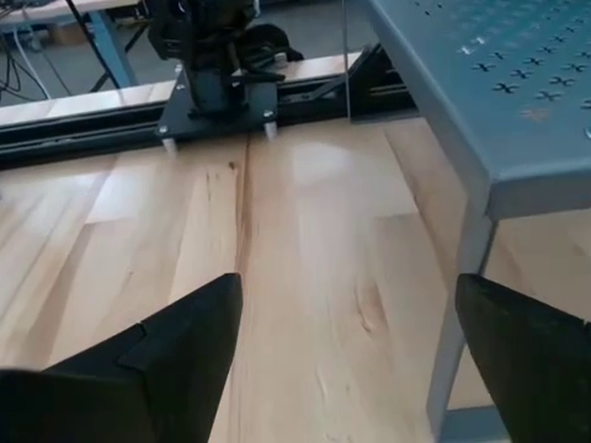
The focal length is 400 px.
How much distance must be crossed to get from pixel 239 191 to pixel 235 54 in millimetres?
153

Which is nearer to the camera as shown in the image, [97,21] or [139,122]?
[139,122]

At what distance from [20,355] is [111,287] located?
65mm

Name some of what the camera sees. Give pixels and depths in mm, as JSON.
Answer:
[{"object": "grey stand", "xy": [559, 100], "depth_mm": 103}]

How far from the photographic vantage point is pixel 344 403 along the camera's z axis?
0.204 meters

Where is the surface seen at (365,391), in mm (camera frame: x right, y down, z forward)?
(37, 89, 206)

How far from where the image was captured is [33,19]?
1.489 meters

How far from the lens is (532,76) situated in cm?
11.3

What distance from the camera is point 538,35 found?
133mm

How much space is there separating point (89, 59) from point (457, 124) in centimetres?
370.6

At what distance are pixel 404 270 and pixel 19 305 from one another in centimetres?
27.1

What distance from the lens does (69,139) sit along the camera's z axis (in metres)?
0.446

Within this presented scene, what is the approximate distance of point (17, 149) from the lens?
0.442 m

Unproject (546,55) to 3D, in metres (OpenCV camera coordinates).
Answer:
(0.079, -0.052, 0.121)

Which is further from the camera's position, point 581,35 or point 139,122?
point 139,122

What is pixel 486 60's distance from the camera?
12.3 cm

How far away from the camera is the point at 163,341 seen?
2.71 inches

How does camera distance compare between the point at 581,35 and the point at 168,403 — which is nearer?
the point at 168,403
